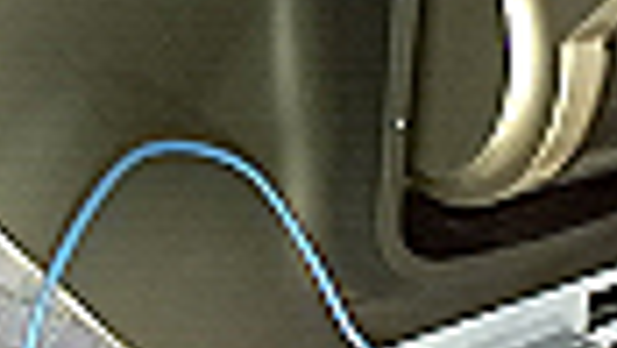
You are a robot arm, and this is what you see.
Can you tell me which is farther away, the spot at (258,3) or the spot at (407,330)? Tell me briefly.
It's the spot at (407,330).
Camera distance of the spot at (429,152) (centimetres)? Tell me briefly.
It's 25.1 cm away.
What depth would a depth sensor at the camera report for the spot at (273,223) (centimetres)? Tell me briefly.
Approximately 27.2 cm.
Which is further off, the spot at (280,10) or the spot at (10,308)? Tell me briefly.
The spot at (10,308) is farther.
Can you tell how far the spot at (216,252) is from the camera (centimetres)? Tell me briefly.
Close to 26.3 cm.
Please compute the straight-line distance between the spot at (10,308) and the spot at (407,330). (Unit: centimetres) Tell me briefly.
That's roughly 40.6 cm.
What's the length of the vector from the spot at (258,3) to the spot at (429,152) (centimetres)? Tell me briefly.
Somewhere around 8.7 cm.
